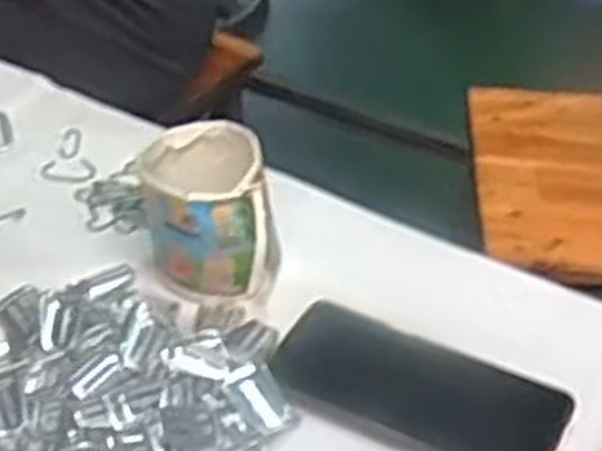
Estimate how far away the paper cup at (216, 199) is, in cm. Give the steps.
Endpoints: (207, 120), (207, 298)
True size ≈ 11.1 cm
Size in pixels = 298 - 120 = 178 px
Focal length ≈ 1030 px
Distance = focal length · true size / size in pixels = 1030 · 11.1 / 178 = 64.2 cm
